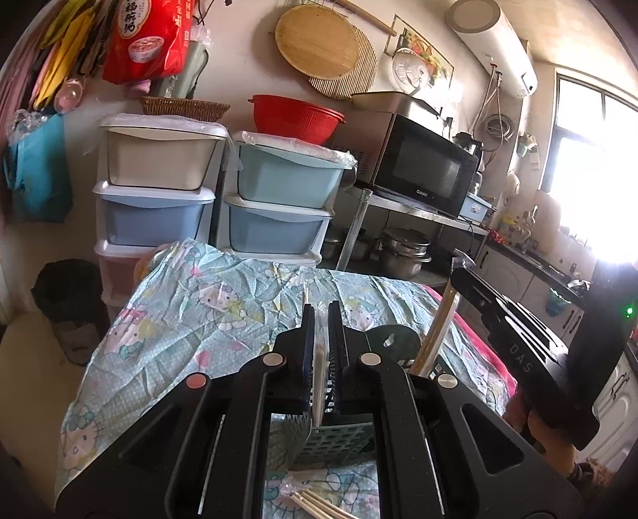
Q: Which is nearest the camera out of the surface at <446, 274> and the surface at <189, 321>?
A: the surface at <189, 321>
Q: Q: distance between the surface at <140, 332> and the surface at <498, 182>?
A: ~2.14 m
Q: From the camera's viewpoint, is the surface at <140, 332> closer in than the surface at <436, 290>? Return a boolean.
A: true
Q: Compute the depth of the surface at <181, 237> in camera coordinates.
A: ~0.59 m
